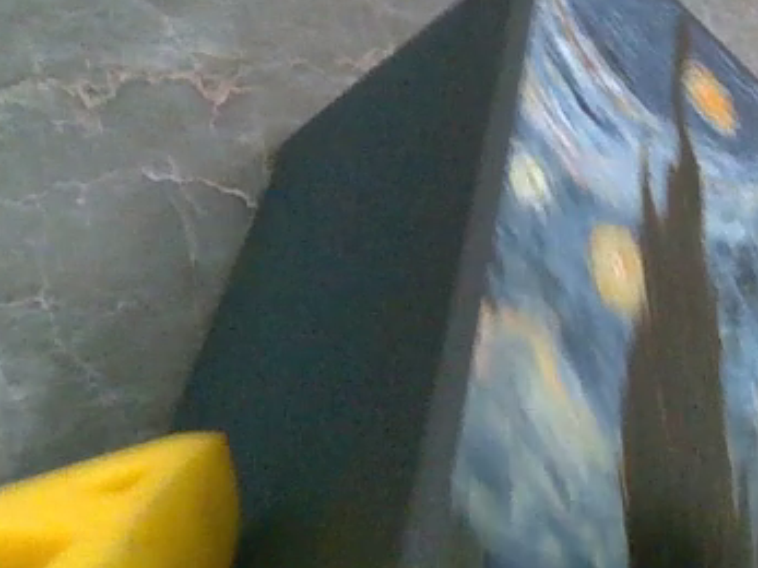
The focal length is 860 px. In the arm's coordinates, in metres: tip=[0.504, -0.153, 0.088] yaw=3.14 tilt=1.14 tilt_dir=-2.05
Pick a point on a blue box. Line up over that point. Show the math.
Blue box: at (684, 322)
Spot straight below the gripper: (509, 510)
Gap right in the image ≈ 0.024 m
Gap up in the image ≈ 0.024 m
Image right, in the arm's axes = (cos(yaw), sin(yaw)) = (cos(3.14), sin(3.14)) = (-1.000, 0.002)
Image up, in the arm's axes = (-sin(yaw), cos(yaw)) = (-0.002, -1.000)
Move = gap right × image right + gap up × image up = 0.024 × (-1.000, 0.002) + 0.024 × (-0.002, -1.000) = (-0.024, -0.024) m
Goal = tip + move = (0.504, -0.153) + (-0.024, -0.024) = (0.480, -0.177) m
Distance to move = √((-0.024)² + (-0.024)²) = 0.034 m
Lined up to begin with (within 0.02 m)? 0.034 ≥ 0.02, so no
